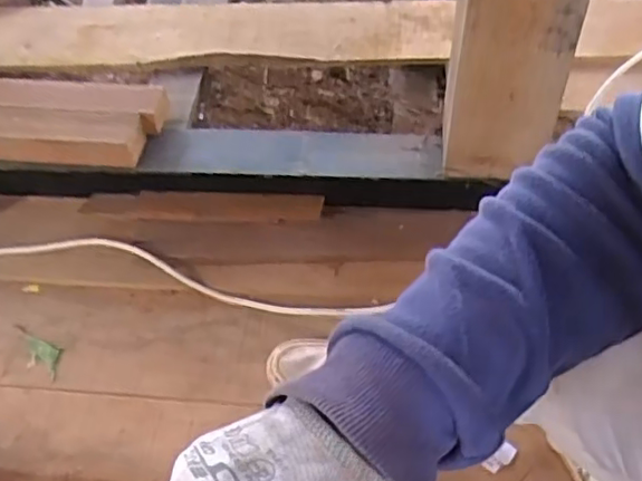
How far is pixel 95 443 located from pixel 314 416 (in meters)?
0.668

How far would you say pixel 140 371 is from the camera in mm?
918

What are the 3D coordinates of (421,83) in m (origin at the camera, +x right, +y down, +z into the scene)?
(0.363, -0.554, 2.580)

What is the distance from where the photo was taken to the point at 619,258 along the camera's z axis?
332mm

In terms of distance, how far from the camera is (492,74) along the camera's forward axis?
0.865 metres

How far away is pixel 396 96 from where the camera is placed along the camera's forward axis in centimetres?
257.5

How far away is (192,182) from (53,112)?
0.766 ft

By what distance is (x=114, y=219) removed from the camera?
1051 mm

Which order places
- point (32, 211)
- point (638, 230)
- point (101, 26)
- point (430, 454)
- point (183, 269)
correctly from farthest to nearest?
point (101, 26), point (32, 211), point (183, 269), point (638, 230), point (430, 454)

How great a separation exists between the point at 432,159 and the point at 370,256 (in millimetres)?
167

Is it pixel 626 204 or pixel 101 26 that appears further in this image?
pixel 101 26

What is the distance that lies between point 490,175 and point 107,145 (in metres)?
0.557

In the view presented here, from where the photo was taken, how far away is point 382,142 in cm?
104.1

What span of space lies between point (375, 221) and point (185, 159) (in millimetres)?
295

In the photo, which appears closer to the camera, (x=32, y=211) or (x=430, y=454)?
(x=430, y=454)

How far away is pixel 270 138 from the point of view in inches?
41.05

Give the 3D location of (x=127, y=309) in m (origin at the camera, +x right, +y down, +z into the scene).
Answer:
(-0.278, 0.102, 0.993)

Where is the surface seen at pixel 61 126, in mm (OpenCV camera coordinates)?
(-387, -165, 1070)

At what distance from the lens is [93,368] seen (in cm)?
93.0

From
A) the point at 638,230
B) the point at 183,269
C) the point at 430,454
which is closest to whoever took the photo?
the point at 430,454

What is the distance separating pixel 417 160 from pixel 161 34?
0.546 metres

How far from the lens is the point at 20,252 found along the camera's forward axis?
1069 mm

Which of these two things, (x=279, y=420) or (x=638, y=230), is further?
(x=638, y=230)
